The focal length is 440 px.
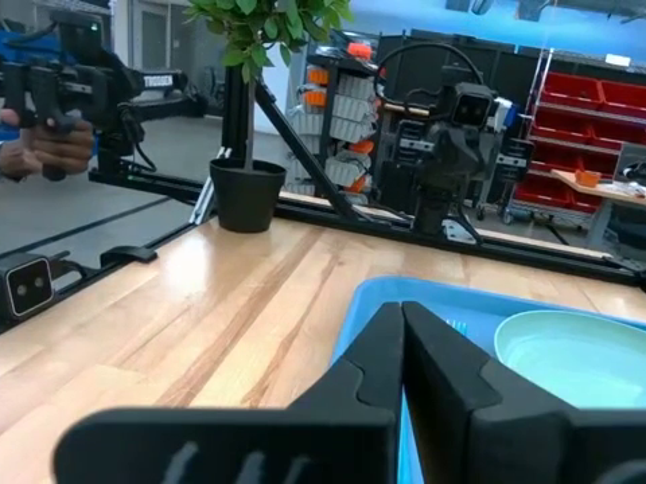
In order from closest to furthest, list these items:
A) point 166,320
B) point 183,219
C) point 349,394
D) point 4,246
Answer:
1. point 349,394
2. point 166,320
3. point 183,219
4. point 4,246

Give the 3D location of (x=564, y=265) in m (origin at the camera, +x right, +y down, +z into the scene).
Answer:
(0.407, 0.039, 0.701)

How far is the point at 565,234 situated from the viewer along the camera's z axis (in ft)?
13.313

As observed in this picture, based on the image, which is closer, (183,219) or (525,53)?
(183,219)

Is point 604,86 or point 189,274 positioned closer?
point 189,274

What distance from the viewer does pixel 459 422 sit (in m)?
0.060

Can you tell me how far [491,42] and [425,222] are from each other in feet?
13.329

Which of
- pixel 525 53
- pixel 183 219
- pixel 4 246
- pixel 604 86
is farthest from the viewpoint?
pixel 525 53

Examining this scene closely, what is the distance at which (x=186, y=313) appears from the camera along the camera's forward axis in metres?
0.446

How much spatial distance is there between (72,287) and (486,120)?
1.722 ft

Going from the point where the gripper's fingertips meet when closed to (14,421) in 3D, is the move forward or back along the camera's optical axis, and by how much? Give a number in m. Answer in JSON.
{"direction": "forward", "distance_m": 0.189}

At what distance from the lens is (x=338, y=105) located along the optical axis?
2.711 meters

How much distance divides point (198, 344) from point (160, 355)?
0.109ft

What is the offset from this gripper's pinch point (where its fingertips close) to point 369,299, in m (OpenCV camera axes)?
(0.035, 0.047, 0.391)

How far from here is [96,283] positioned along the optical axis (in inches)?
19.14

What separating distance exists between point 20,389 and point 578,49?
482.3 cm

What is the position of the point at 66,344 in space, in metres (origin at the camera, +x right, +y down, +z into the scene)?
(-0.214, 0.086, 0.379)

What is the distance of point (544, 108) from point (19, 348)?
4.230m

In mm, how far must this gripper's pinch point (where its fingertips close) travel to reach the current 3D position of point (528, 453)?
67

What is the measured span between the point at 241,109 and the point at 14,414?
0.510 metres

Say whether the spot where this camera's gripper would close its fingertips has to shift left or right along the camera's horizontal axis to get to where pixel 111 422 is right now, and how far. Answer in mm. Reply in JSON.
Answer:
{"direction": "left", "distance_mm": 36}

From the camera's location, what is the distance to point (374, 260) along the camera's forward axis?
0.649 metres

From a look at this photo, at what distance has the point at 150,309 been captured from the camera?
0.447 meters

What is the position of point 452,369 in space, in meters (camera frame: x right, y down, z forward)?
(0.021, 0.020, 0.068)

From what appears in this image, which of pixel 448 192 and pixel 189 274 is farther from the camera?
pixel 448 192

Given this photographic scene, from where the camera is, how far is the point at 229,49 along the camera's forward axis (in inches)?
22.02

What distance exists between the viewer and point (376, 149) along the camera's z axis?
3047 mm
